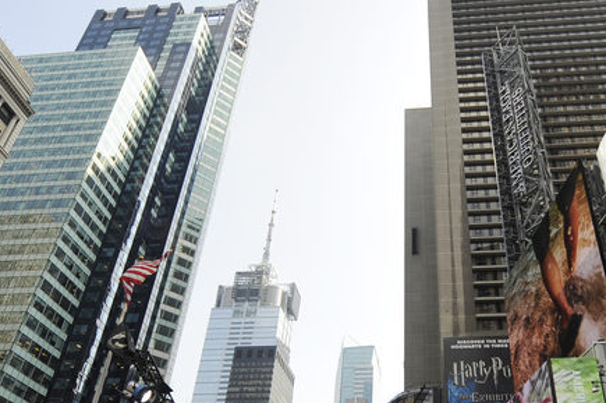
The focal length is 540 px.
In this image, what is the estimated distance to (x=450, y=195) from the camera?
6099 cm

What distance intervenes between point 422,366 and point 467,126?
29.3 metres

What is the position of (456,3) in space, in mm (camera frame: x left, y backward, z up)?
(-22262, -78678, 26869)

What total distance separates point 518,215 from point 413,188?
40.8 m

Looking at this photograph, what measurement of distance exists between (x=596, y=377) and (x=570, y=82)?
46965mm

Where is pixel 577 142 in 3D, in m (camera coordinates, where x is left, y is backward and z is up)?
(-27.84, -52.19, 5.78)

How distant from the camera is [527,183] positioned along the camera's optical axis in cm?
3575

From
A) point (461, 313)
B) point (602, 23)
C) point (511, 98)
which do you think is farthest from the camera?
point (602, 23)

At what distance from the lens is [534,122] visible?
38.5 m

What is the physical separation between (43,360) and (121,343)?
226 feet

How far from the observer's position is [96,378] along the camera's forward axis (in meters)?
80.6

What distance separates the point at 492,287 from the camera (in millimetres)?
53879

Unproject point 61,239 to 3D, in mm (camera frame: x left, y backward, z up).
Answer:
(32545, -81683, -6222)

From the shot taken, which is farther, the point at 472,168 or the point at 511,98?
the point at 472,168

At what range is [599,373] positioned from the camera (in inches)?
792

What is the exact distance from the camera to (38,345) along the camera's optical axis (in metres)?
74.2

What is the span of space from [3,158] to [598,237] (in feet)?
207

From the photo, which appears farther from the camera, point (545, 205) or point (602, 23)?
point (602, 23)

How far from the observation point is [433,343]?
62788 millimetres

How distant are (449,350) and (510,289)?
1162 cm

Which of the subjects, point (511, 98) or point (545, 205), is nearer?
point (545, 205)

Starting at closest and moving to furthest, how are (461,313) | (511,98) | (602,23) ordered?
(511,98) < (461,313) < (602,23)

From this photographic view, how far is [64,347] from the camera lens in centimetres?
7938
